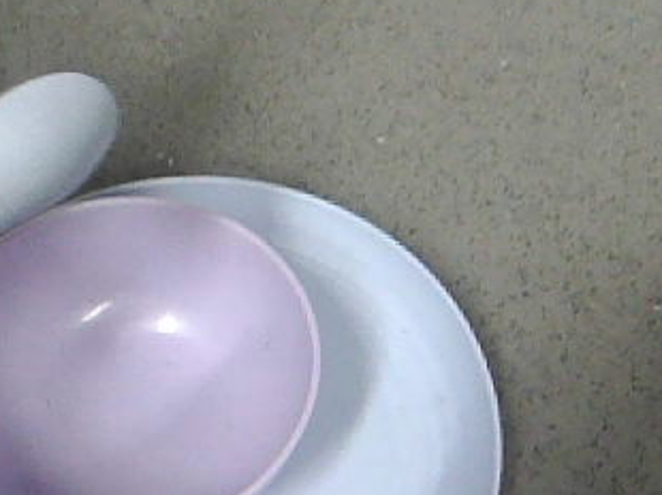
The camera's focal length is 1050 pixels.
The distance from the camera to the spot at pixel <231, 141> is 49.0 centimetres.
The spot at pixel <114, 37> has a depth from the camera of 52.3 centimetres.
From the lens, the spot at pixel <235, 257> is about 39.6 centimetres away.
